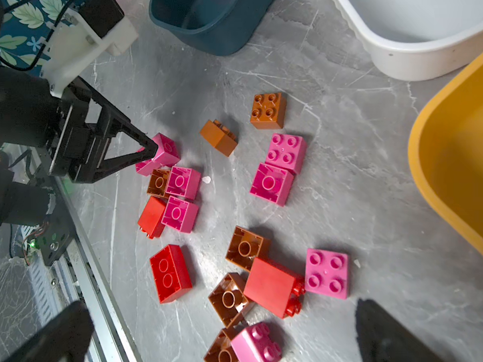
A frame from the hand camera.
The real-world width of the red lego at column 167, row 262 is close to 4 centimeters.
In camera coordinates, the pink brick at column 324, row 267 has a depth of 22 centimeters.
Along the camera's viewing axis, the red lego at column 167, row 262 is 30 centimeters out.
